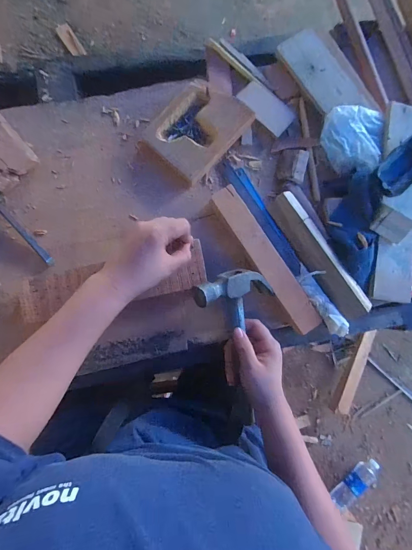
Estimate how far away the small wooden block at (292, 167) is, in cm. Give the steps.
Edges: (297, 149), (297, 184)
True span ≈ 5.4 cm
Apparent span = 184 − 149 = 35 px
Focal length ≈ 290 px
Depth = focal length × true span ÷ apparent span = 290 × 5.4 ÷ 35 = 44.7 cm
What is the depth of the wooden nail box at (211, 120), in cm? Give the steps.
Edges: (230, 94), (167, 164)
True span ≈ 14.1 cm
Apparent span = √((230 − 167)² + (164 − 94)²) = 94 px
Depth = focal length × true span ÷ apparent span = 290 × 14.1 ÷ 94 = 43.5 cm
